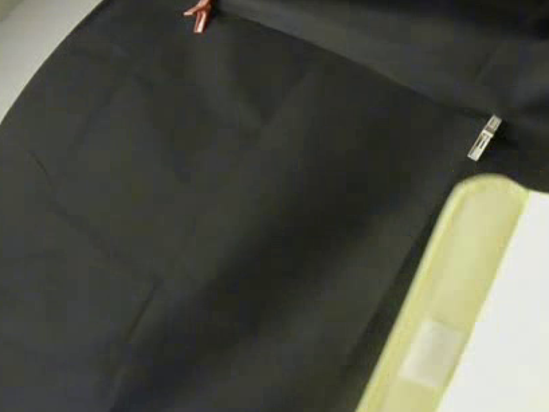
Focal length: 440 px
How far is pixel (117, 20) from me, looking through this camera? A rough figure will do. Roughly 1120mm
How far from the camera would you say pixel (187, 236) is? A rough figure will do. Roughly 893mm
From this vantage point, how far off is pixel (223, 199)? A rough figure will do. Roughly 893mm
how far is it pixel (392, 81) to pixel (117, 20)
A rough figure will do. Roughly 833mm
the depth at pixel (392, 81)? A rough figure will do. Roughly 871mm
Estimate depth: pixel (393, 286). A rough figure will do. Roughly 781mm
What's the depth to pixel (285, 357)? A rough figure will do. Roughly 803mm
